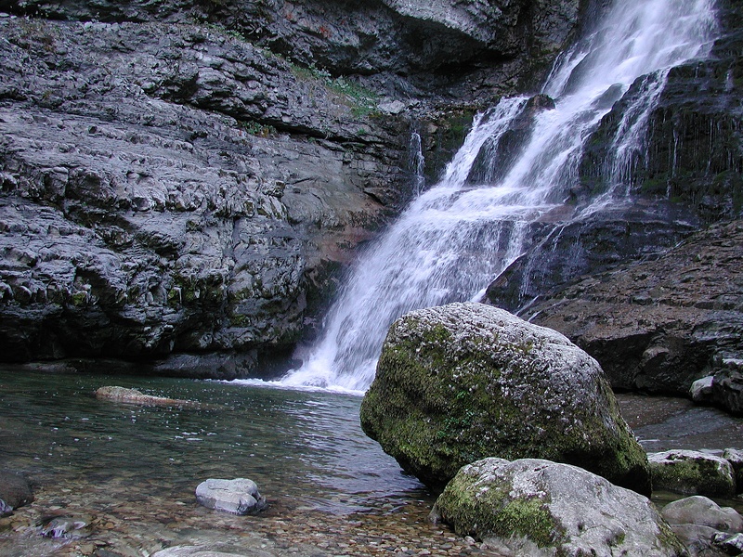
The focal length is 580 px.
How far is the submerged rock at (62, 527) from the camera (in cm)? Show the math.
Opposite edges: (42, 526), (90, 526)
Real size ≈ 30.3 cm
Apparent size = 90 − 42 = 48 px
Depth = focal length × real size ÷ apparent size = 580 × 30.3 ÷ 48 = 366.1 cm
